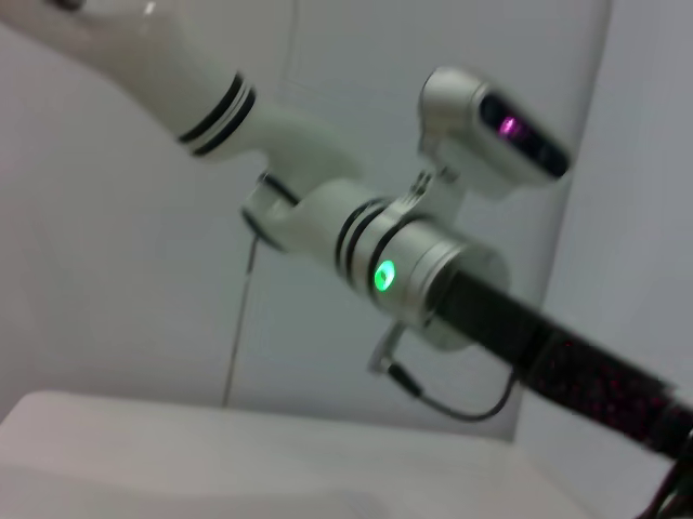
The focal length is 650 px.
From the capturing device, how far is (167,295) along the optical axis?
737 millimetres

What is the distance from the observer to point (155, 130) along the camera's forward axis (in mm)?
704

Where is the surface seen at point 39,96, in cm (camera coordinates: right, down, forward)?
(-32.2, -16.9, 67.9)

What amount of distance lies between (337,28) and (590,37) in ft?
0.966

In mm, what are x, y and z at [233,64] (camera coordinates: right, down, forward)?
(-129, -211, 704)

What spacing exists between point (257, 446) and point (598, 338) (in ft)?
1.210

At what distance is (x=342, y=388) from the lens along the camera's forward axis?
79.4cm

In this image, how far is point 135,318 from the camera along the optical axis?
28.92 inches

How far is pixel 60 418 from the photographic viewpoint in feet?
2.117

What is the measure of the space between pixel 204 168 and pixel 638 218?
1.477 ft

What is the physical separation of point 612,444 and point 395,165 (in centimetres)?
37.3

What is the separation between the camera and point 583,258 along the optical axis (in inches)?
28.44

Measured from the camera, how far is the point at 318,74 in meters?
0.720

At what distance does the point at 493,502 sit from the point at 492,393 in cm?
18.7

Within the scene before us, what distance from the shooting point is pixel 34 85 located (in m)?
0.677

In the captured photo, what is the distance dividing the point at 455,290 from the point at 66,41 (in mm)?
234

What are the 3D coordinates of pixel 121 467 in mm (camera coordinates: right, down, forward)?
(-202, 180, 577)

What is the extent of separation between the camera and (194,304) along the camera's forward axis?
74.4 centimetres
